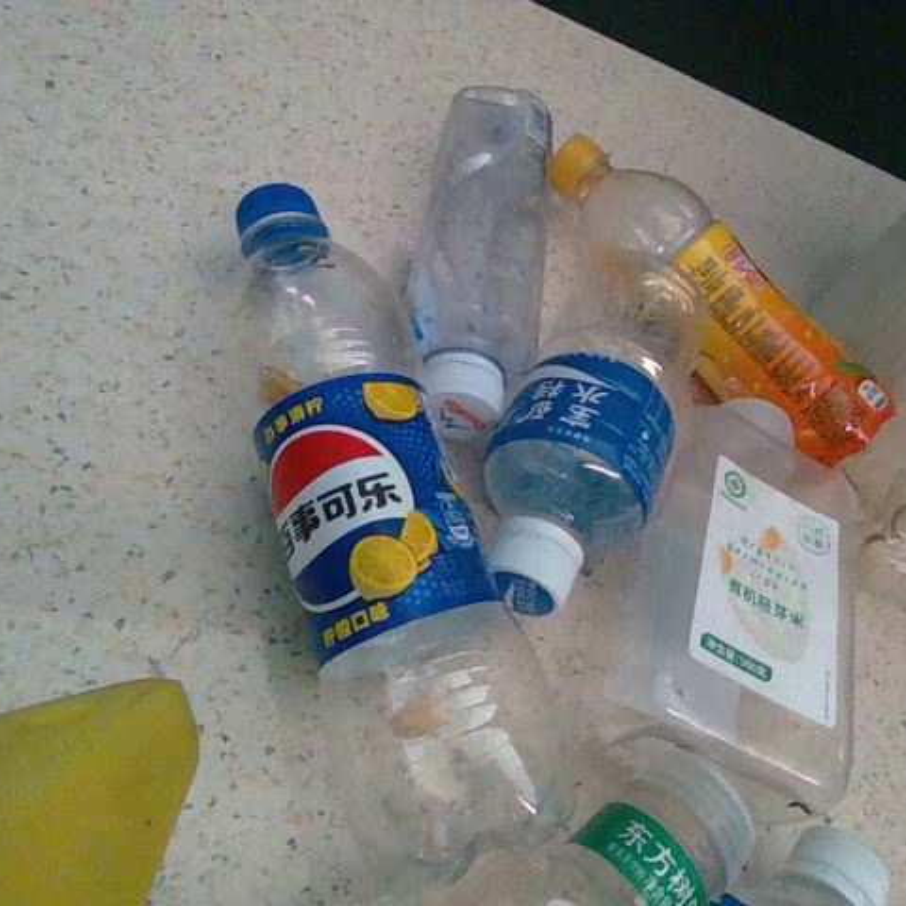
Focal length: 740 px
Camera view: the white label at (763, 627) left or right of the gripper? Right
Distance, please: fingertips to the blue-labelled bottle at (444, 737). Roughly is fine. 0.11 m
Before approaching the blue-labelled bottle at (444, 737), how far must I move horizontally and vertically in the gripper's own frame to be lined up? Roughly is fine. Left: 0.03 m / down: 0.08 m
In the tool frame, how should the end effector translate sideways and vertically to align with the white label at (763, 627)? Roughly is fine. Right: 0.07 m / down: 0.09 m
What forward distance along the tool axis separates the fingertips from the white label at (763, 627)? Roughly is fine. 0.13 m
